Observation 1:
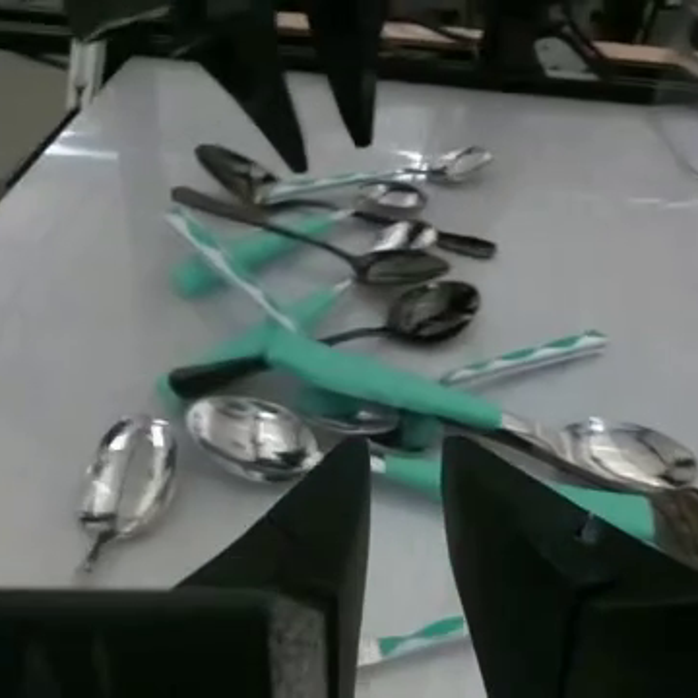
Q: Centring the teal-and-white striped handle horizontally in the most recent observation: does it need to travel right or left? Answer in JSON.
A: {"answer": "right"}
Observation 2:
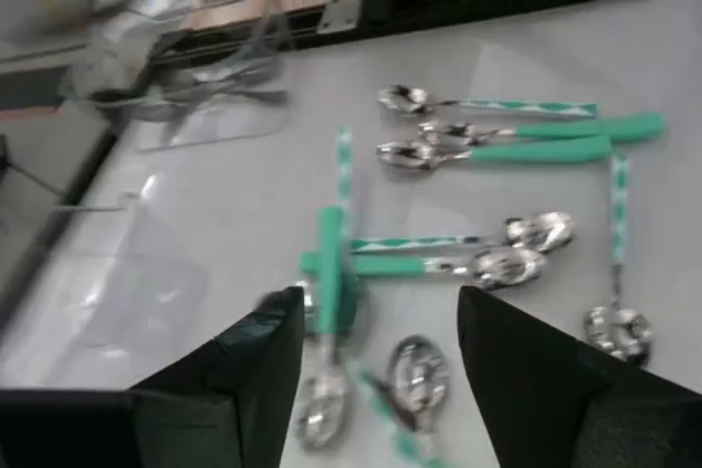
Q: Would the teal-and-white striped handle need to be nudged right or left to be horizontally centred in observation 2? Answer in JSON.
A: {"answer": "left"}
